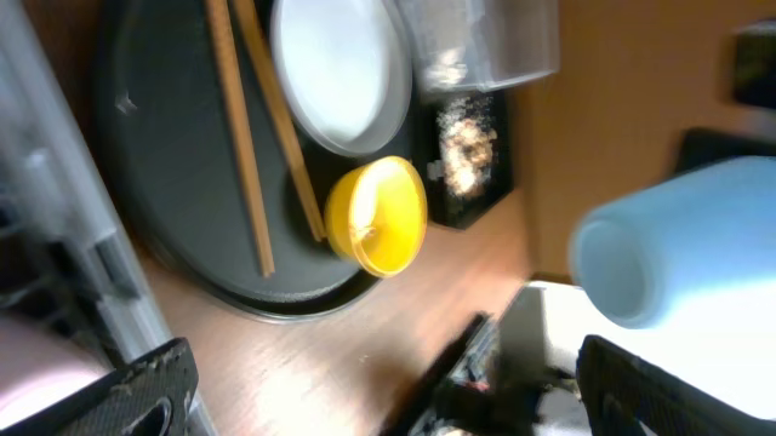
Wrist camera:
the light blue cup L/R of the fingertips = Right.
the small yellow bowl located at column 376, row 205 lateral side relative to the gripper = Left.
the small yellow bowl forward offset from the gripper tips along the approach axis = 13 in.
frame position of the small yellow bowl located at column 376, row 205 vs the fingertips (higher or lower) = Higher.
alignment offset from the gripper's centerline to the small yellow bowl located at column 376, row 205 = Left: 1 in, down: 4 in.
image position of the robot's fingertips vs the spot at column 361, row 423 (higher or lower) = Higher.
